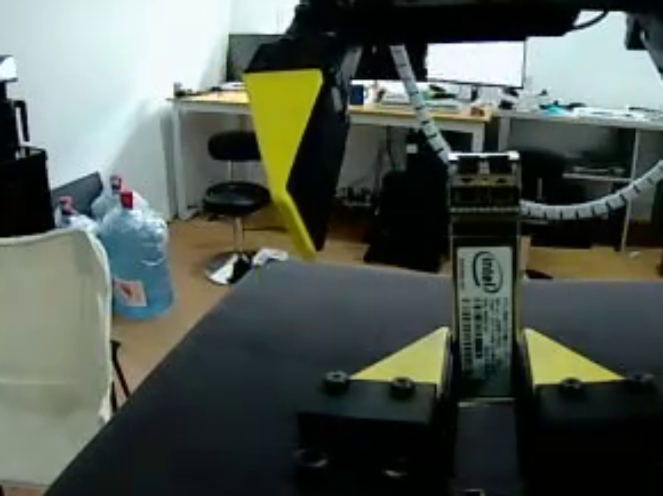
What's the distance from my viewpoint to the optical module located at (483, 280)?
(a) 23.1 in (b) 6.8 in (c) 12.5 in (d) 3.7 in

d

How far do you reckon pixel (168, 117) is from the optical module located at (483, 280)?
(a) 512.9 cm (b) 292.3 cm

b

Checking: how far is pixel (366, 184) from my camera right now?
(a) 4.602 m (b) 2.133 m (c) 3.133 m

c

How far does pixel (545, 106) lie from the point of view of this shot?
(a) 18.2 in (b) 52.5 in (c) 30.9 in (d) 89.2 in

d

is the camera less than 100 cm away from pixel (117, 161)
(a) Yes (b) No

b

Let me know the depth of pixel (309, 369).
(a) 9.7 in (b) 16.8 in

b

